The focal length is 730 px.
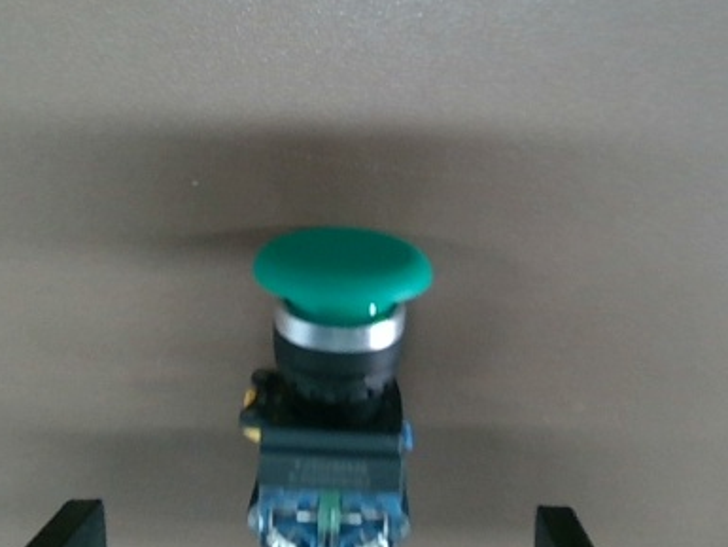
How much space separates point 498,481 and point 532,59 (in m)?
0.108

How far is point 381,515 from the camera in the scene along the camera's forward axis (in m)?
0.167

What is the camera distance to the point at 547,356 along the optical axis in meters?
0.185

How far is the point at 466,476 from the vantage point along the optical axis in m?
0.195

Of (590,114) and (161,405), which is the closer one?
(590,114)

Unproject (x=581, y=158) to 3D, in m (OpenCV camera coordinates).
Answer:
(0.051, -0.027, 0.171)

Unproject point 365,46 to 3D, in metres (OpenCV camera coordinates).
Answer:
(0.000, -0.051, 0.164)

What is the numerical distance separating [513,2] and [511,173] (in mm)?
38

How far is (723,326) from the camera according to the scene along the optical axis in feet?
0.601

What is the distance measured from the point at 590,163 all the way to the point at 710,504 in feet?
0.331

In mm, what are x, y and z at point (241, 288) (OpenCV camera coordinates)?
(-30, 4, 180)

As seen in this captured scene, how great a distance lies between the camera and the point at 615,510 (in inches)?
7.79

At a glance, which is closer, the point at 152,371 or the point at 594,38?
the point at 594,38

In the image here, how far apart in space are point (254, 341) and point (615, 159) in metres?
0.098

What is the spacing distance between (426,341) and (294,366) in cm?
4.1

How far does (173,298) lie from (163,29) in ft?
0.207

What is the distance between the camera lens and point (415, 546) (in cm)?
20.1

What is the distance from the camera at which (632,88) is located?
0.546 feet

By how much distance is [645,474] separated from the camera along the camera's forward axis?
0.639 ft

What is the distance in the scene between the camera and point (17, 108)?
16.7 centimetres
